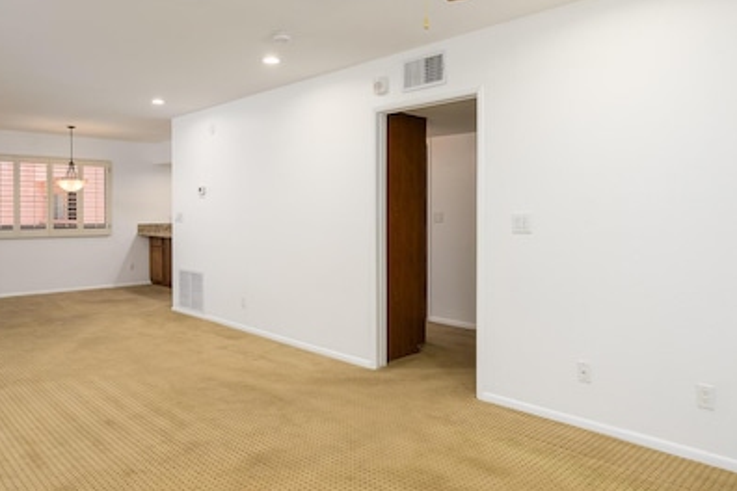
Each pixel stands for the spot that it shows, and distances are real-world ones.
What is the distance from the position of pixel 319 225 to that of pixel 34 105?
3.89 metres

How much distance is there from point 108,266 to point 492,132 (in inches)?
301

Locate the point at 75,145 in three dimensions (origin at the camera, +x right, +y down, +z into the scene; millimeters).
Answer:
(-4901, -1665, 8522)

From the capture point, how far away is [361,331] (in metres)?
4.63

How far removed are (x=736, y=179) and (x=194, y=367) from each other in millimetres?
3966

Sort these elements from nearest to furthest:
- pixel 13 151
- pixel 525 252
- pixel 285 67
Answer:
pixel 525 252 < pixel 285 67 < pixel 13 151

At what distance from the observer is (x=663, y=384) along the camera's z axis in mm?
3102

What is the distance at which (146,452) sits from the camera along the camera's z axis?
2.94 m

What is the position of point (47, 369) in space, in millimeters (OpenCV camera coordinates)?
(-2701, 1031, 4387)

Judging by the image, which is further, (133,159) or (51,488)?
(133,159)

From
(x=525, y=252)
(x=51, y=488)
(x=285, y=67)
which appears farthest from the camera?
(x=285, y=67)

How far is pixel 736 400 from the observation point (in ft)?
9.47

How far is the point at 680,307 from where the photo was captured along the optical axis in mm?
3022

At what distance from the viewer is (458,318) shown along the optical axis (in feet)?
21.2

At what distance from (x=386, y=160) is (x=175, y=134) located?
3650 mm

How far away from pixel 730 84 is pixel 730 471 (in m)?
1.95

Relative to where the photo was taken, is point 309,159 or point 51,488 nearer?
point 51,488

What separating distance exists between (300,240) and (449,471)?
2805 mm

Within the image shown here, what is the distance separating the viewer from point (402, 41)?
156 inches

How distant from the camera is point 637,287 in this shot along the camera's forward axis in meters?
3.16

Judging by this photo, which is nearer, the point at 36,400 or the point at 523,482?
the point at 523,482

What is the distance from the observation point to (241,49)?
4.03 m

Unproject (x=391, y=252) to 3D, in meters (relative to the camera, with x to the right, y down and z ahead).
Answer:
(0.18, 0.05, 4.67)
